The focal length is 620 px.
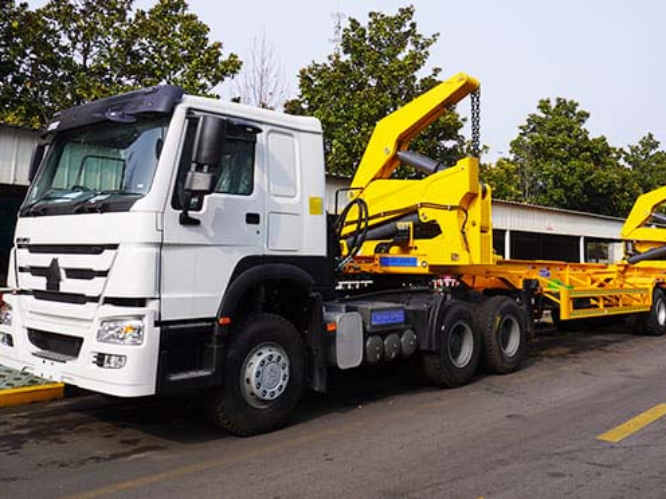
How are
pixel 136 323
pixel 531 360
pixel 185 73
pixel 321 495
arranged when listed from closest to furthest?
pixel 321 495
pixel 136 323
pixel 531 360
pixel 185 73

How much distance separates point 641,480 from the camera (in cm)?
406

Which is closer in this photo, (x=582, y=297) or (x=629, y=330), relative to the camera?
(x=582, y=297)

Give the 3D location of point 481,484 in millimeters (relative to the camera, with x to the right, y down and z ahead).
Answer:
(993, 1576, 4047)

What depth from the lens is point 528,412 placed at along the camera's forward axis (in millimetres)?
6041

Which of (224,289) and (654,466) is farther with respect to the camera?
(224,289)

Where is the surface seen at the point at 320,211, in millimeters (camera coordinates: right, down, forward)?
(-117, -372, 6017)

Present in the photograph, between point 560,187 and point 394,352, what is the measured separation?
97.7 ft

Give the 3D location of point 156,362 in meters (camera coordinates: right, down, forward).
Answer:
(-1.31, 0.85, 4.74)

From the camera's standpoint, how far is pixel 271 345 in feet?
17.9

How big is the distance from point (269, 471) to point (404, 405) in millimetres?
2382

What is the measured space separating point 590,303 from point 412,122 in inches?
187

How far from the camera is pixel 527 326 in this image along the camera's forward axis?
8.48 m

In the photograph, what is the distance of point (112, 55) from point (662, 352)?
16410 millimetres

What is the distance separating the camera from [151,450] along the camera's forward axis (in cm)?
509

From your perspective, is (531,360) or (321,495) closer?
(321,495)

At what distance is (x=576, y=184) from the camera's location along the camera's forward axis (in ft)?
108

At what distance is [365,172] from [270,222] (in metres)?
3.32

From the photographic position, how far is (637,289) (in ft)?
38.1

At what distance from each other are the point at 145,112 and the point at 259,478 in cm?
297

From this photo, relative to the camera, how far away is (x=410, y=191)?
8.04m

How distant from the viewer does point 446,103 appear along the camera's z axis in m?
8.12

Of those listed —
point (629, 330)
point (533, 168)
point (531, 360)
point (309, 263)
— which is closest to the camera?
point (309, 263)
